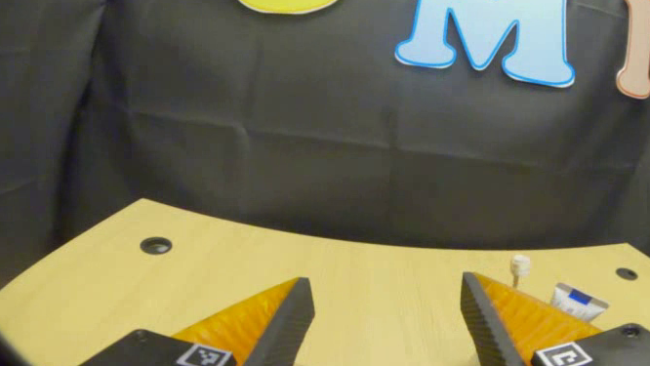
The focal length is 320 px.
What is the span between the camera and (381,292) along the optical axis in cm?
46.3

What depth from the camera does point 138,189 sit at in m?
0.78

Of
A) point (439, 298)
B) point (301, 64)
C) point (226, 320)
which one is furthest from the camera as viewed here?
point (301, 64)

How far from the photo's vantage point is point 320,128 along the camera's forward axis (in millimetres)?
695

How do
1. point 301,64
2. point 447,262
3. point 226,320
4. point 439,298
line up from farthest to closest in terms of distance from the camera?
point 301,64
point 447,262
point 439,298
point 226,320

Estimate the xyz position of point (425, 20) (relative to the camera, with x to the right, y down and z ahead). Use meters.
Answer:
(0.214, -0.416, 0.592)

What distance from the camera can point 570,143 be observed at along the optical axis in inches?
22.88

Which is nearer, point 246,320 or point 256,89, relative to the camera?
point 246,320

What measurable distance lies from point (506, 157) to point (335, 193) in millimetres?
415

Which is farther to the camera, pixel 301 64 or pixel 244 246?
pixel 301 64

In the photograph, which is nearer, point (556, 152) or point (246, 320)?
point (246, 320)

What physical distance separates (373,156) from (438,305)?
0.40m

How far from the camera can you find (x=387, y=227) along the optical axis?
0.74 metres

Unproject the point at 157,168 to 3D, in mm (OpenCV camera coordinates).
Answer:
(-455, -29, 759)

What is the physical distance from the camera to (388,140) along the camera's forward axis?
2.242ft

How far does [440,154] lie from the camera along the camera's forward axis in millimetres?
668

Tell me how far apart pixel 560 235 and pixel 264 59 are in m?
0.92

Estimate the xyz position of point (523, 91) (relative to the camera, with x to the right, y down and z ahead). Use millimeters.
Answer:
(451, -233, 582)

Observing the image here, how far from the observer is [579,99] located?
541mm

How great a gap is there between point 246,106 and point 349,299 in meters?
0.52

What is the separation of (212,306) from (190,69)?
0.61 meters

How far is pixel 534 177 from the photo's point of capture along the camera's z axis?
24.89 inches

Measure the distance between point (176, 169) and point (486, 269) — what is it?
2.496 feet
